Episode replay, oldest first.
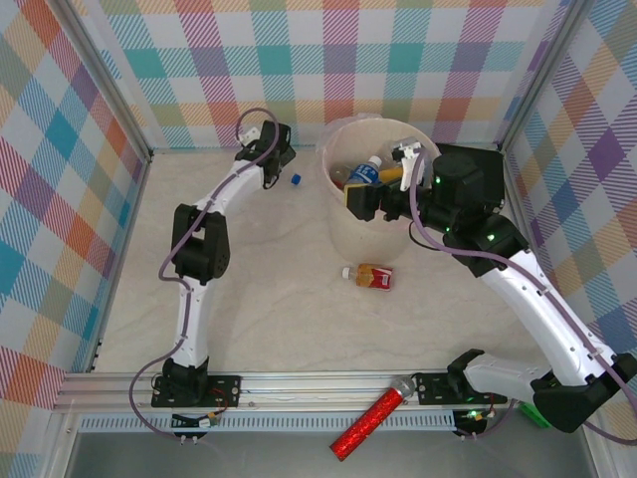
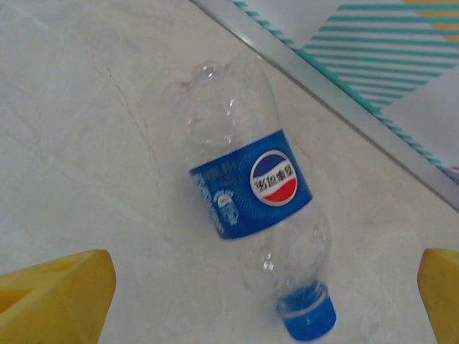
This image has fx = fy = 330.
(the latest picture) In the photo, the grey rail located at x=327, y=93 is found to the right of the gripper.
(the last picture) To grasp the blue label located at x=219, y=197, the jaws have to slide left.
